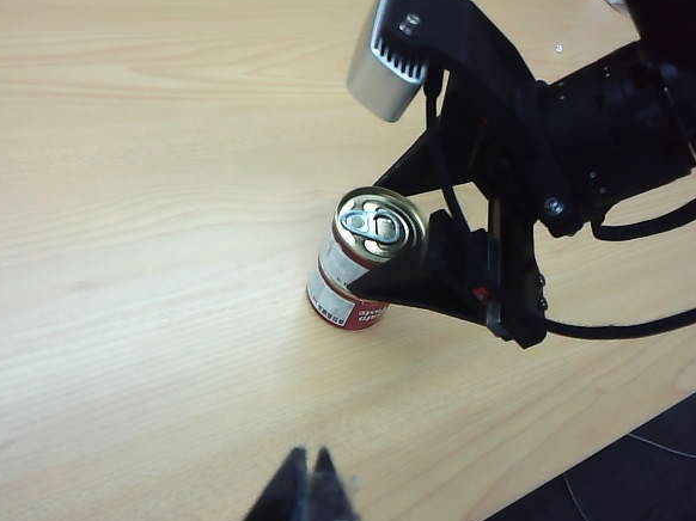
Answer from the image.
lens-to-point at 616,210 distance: 516 millimeters
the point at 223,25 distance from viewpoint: 512 millimeters
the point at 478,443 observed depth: 319 millimeters
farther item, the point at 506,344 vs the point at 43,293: The point at 506,344
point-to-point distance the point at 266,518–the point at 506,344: 316 millimeters
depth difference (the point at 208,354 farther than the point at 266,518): 225 millimeters
